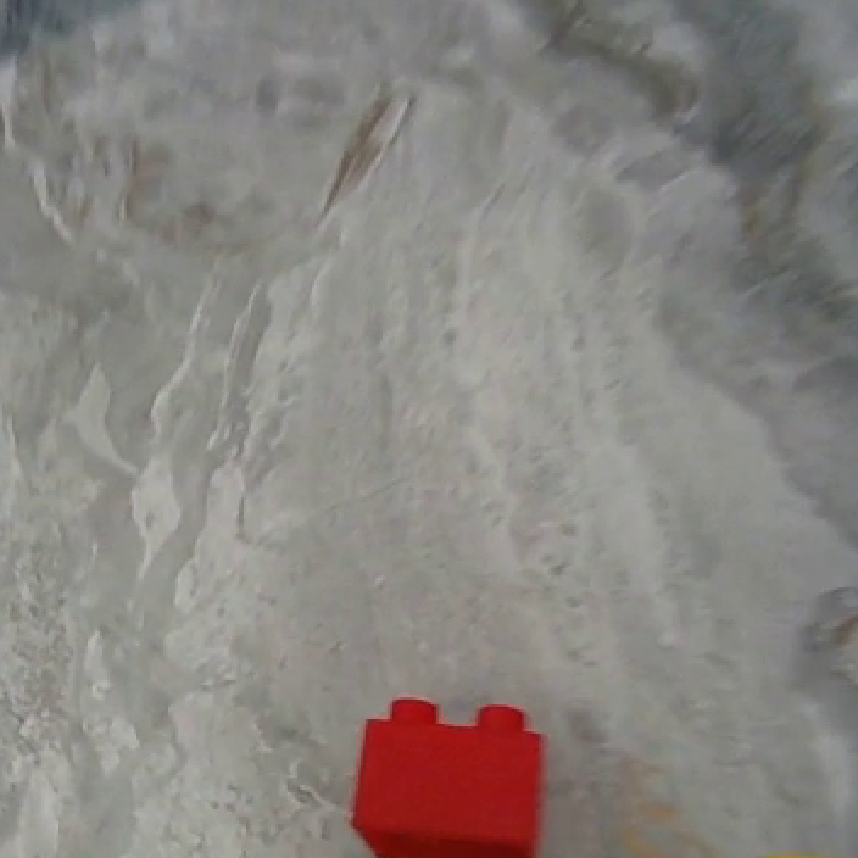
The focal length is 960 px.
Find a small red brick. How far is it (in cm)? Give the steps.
Pixel: (447, 788)
Opposite edges: (356, 776), (543, 792)
Size in the image = √((543 − 356)² + (792 − 776)²) = 188 px
Actual size ≈ 3.2 cm
Depth = focal length × actual size ÷ size in the image = 960 × 3.2 ÷ 188 = 16.3 cm
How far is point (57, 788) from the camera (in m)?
0.20
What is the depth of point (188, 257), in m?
0.27
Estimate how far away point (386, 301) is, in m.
0.25
